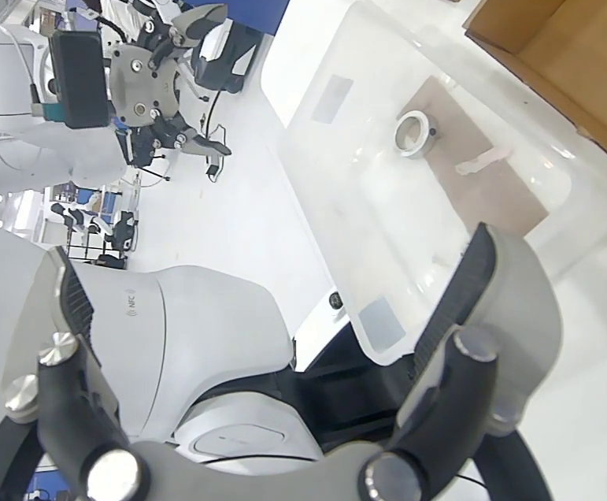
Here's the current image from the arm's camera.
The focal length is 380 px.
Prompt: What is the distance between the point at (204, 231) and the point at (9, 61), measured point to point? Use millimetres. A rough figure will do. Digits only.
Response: 2385

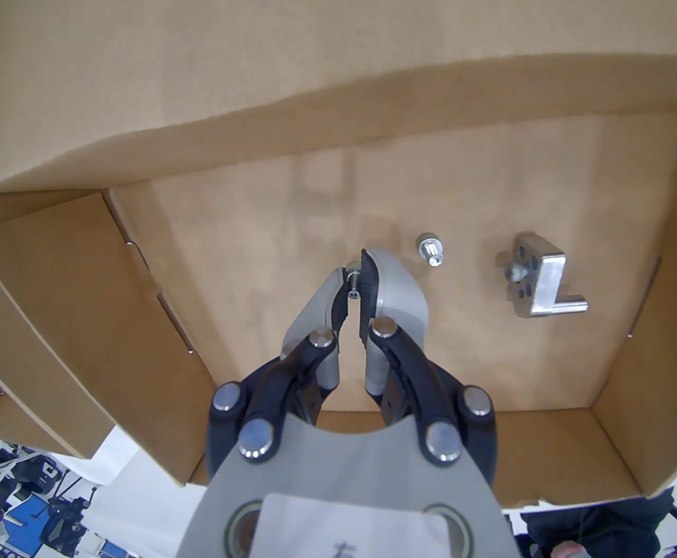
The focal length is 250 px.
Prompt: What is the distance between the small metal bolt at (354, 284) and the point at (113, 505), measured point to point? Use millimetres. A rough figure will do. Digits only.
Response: 286

